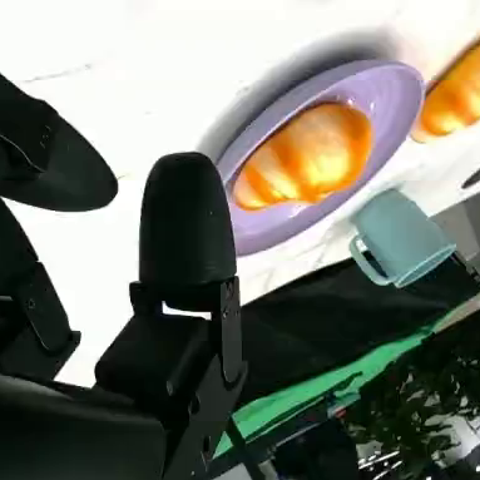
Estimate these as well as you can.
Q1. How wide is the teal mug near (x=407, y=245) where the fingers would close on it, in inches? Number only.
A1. 3.6

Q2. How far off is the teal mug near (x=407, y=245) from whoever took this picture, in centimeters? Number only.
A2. 54.3

